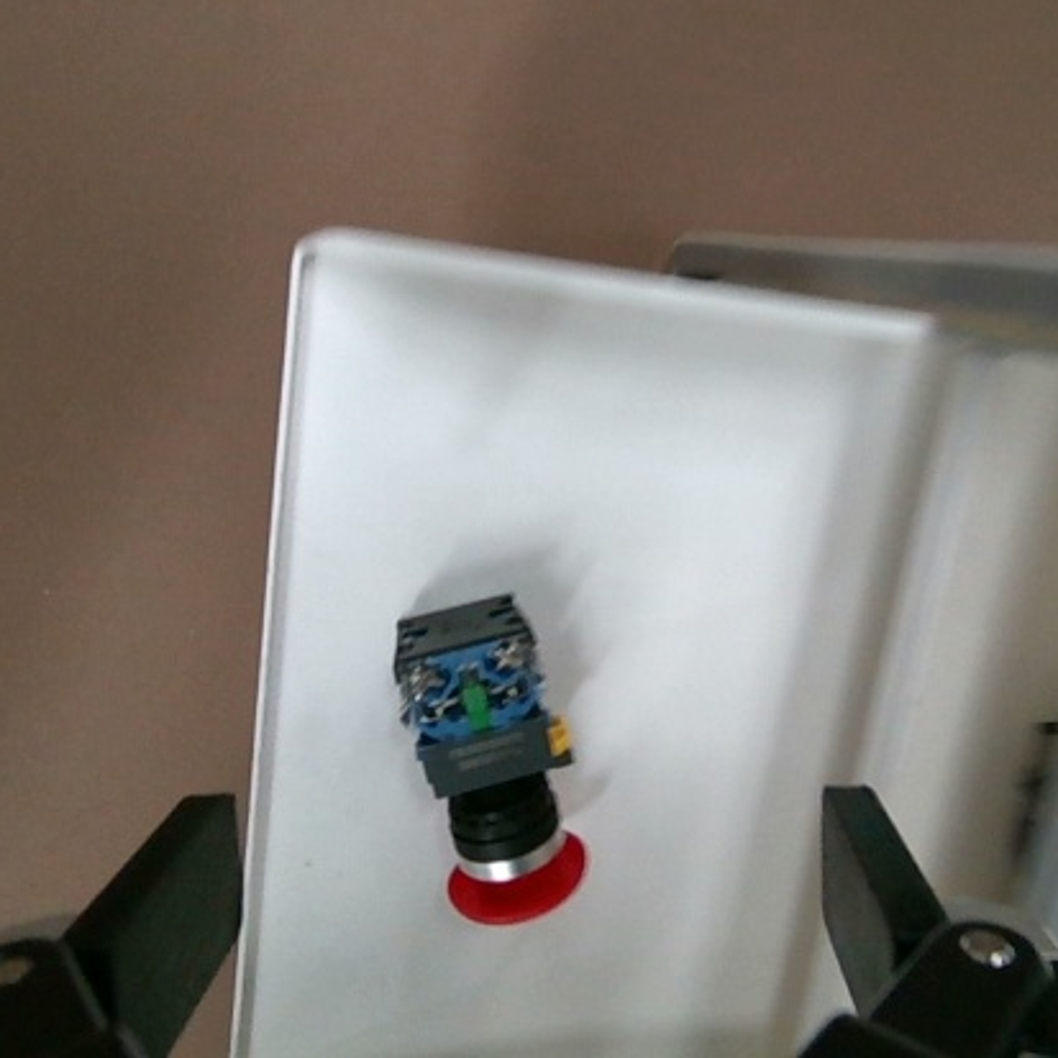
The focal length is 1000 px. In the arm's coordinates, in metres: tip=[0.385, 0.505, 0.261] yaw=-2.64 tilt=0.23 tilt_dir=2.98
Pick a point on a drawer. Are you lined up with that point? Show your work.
Drawer: at (385, 595)
Spot straight below the gripper: (480, 580)
Gap right in the image: about -0.025 m
Gap up in the image: about -0.001 m
Image right, in the arm's axes = (cos(yaw), sin(yaw)) = (cos(-2.64), sin(-2.64)) = (-0.877, -0.481)
Image up, in the arm's axes = (-sin(yaw), cos(yaw)) = (0.481, -0.877)
Move = gap right * image right + gap up * image up = -0.025 * (-0.877, -0.481) + (-0.001) * (0.481, -0.877) = (0.021, 0.013) m
Target = tip + move = (0.385, 0.505) + (0.021, 0.013) = (0.406, 0.518) m
Length of the move = sqrt(0.021^2 + 0.013^2) = 0.025 m
Lined up (within 0.02 m)? 0.025 >= 0.02, so no
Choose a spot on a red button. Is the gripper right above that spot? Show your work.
Red button: at (495, 780)
Spot straight below the gripper: (480, 580)
Gap right in the image: about -0.001 m
Gap up in the image: about -0.039 m
Image right, in the arm's axes = (cos(yaw), sin(yaw)) = (cos(-2.64), sin(-2.64)) = (-0.877, -0.481)
Image up, in the arm's axes = (-sin(yaw), cos(yaw)) = (0.481, -0.877)
Move = gap right * image right + gap up * image up = -0.001 * (-0.877, -0.481) + (-0.039) * (0.481, -0.877) = (-0.018, 0.035) m
Target = tip + move = (0.385, 0.505) + (-0.018, 0.035) = (0.367, 0.540) m
Length of the move = sqrt((-0.018)^2 + 0.035^2) = 0.039 m
Lined up (within 0.02 m)? 0.039 >= 0.02, so no
